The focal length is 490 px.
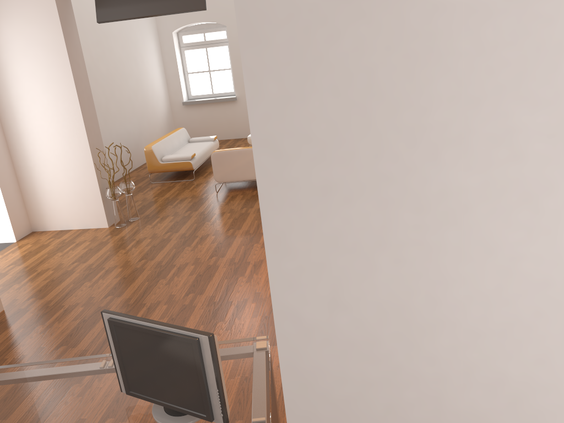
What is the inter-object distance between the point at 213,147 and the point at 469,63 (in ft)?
30.3

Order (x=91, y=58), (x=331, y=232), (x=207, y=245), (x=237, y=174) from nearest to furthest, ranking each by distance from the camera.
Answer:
(x=331, y=232) → (x=207, y=245) → (x=237, y=174) → (x=91, y=58)

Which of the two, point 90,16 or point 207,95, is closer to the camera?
point 90,16

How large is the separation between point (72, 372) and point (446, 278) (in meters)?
1.91

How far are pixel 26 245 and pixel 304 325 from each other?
6137 mm

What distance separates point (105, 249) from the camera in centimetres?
576

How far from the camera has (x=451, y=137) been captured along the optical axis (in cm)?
85

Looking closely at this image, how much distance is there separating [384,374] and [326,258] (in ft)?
0.96

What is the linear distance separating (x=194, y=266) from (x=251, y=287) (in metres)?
0.85

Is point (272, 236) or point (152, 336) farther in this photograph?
point (152, 336)

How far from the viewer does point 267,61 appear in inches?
33.6

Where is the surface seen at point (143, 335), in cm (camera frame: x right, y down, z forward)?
(-50, 45, 178)

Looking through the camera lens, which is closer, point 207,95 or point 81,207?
point 81,207

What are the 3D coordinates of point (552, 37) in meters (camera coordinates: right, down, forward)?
(0.43, -0.28, 0.78)

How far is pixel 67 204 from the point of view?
21.3ft

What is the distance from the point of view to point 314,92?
0.86 meters

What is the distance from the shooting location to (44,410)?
2.00 metres

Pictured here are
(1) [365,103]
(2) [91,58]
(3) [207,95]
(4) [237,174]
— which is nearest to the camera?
(1) [365,103]

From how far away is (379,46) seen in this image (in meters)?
0.82

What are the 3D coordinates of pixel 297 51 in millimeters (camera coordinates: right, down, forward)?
(27, -275, 840)

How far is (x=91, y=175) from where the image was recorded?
20.7 feet

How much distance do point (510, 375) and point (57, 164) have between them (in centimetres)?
637

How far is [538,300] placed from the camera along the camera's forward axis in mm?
932
